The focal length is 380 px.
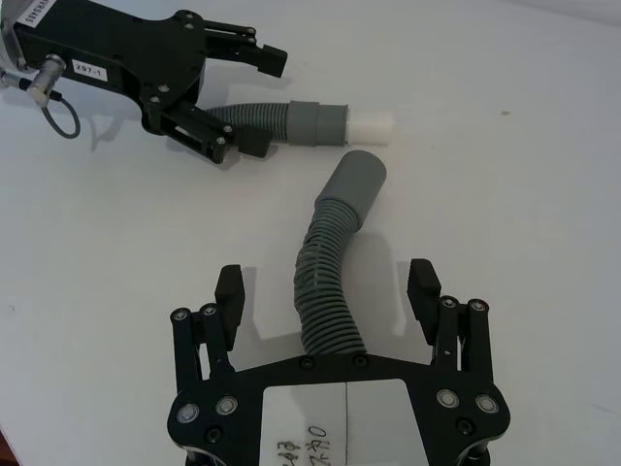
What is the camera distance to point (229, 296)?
6.21 inches

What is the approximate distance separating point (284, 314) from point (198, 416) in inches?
4.24

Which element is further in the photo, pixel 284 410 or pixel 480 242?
pixel 480 242

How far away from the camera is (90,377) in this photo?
20.3 centimetres

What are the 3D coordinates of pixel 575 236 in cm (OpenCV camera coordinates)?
(14.2, 0.2, 20.2)

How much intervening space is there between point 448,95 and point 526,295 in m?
0.172

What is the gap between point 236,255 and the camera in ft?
0.762

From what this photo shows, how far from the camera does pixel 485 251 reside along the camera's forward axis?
0.206 metres

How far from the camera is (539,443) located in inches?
6.09

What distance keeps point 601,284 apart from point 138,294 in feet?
0.814

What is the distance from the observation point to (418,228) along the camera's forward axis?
0.224 metres

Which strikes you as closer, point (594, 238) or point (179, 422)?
point (179, 422)

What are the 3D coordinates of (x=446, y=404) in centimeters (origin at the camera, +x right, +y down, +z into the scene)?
(3.8, 4.8, 10.6)

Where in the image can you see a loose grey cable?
[58, 108]

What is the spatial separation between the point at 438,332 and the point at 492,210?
0.366ft

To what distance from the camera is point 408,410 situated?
10.5 centimetres

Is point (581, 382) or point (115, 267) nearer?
point (581, 382)

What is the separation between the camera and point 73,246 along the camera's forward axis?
0.832 ft
